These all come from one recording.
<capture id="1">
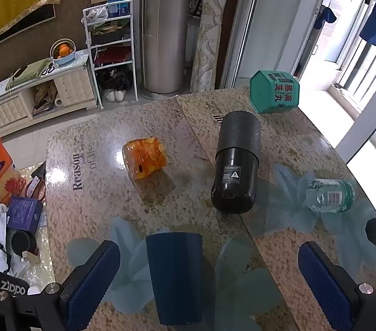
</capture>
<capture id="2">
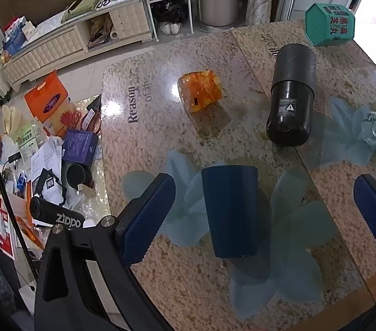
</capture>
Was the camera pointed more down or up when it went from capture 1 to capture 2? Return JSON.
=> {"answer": "down"}
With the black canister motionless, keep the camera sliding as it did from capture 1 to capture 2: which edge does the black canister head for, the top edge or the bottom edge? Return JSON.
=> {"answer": "the top edge"}
